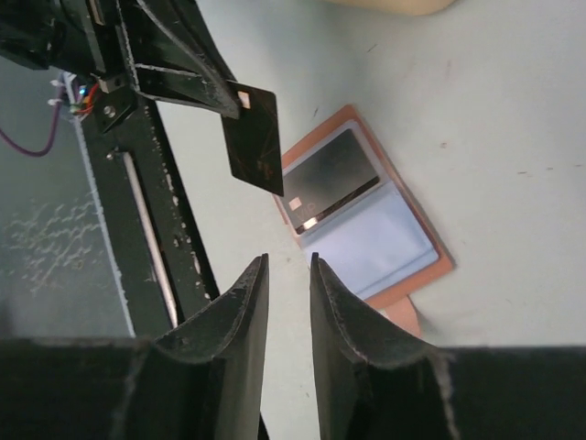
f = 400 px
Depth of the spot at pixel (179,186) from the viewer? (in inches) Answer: 17.3 in
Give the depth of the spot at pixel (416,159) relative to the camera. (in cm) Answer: 30.5 cm
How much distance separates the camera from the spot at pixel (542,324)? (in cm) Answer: 25.7 cm
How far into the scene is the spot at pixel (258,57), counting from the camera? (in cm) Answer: 38.8 cm
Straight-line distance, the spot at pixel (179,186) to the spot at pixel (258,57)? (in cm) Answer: 16.2 cm
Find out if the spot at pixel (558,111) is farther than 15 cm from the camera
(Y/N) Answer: Y
